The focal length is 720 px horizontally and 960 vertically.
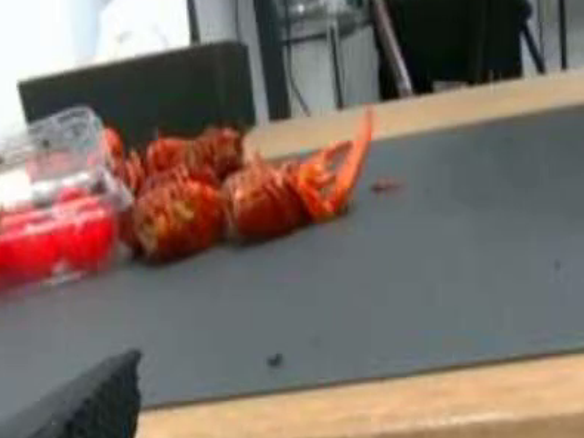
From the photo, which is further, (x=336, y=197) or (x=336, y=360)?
(x=336, y=197)

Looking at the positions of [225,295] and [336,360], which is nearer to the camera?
[336,360]

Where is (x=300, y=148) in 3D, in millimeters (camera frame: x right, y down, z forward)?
(10, -46, 668)

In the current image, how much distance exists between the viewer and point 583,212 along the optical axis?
314mm

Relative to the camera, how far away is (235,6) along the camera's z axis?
1351 millimetres

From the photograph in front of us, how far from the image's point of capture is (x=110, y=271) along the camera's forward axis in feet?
1.304

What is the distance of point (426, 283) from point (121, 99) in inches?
22.75

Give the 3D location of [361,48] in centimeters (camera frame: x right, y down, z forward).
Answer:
(24.7, -43.5, 252.9)

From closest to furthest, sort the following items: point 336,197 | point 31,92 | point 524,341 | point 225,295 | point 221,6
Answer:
point 524,341
point 225,295
point 336,197
point 31,92
point 221,6

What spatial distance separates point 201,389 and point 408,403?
7.4 centimetres

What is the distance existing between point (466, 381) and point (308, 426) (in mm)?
48

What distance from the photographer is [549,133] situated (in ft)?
1.620

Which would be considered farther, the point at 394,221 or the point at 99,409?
the point at 394,221

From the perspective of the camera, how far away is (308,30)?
1.886m

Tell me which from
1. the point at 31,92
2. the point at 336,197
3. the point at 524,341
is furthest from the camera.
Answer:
the point at 31,92

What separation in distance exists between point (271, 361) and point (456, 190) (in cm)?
19.4

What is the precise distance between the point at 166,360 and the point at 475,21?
2013 millimetres

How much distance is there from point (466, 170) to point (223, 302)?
19.7 cm

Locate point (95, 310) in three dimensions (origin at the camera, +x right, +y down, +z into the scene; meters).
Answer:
(-0.091, 0.033, 0.344)

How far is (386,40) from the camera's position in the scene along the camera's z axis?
8.691 ft

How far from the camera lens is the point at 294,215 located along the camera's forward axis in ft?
1.288

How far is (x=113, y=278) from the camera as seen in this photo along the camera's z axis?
1.261ft

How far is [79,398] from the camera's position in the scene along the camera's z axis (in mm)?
103
